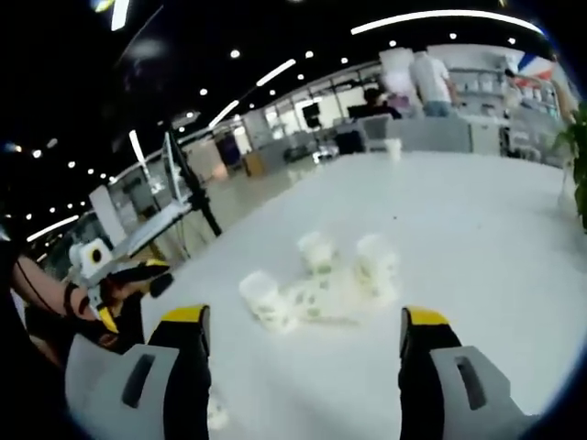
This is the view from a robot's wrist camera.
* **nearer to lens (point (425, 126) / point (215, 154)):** point (425, 126)
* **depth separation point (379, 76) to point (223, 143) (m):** 3.00
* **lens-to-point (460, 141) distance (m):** 0.62
